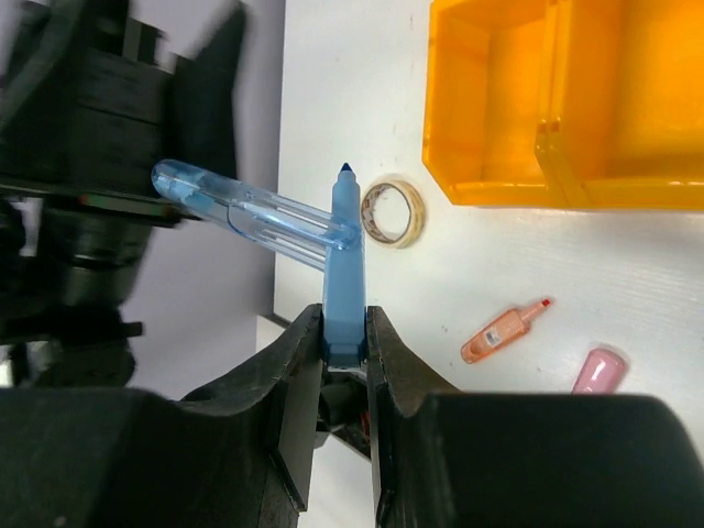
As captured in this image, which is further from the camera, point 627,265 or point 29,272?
point 627,265

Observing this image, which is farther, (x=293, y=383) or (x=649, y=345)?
(x=649, y=345)

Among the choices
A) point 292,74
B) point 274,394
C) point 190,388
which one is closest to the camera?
point 274,394

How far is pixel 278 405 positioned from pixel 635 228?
1.157ft

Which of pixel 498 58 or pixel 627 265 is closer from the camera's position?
pixel 627 265

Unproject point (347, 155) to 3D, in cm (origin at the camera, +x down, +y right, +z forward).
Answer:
(-14.7, -2.0, 60.6)

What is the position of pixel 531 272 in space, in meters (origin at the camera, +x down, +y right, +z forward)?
(0.011, 0.159, 0.403)

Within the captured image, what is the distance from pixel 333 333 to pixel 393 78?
474 millimetres

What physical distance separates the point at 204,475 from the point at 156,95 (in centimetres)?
20.2

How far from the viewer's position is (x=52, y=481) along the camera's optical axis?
3.0 cm

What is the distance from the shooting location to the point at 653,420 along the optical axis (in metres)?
0.034

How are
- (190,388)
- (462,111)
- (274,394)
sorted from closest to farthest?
(274,394), (462,111), (190,388)

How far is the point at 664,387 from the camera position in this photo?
0.324 m

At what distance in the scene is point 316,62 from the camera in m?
0.650

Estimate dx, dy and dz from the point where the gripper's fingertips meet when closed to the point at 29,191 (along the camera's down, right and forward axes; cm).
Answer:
(-4.5, -11.7, 0.8)

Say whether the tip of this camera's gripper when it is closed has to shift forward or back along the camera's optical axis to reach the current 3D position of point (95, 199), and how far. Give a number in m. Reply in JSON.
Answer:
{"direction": "forward", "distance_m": 0.021}

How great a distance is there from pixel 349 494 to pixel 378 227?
0.403m

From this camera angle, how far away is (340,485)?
2.157 feet

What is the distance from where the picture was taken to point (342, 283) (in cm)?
13.4

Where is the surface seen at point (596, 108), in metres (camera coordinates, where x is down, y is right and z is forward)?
(-0.115, 0.178, 0.323)

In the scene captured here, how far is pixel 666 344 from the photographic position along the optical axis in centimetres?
32.3

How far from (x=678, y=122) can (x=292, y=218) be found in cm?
31.0

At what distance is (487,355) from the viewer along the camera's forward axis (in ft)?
1.440

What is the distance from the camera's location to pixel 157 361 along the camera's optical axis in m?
0.721

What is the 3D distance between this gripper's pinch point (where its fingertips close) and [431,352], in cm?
37.5

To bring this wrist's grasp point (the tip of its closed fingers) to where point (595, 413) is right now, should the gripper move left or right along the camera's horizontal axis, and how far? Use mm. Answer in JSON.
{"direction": "right", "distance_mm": 24}

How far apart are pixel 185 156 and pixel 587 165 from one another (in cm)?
28.9
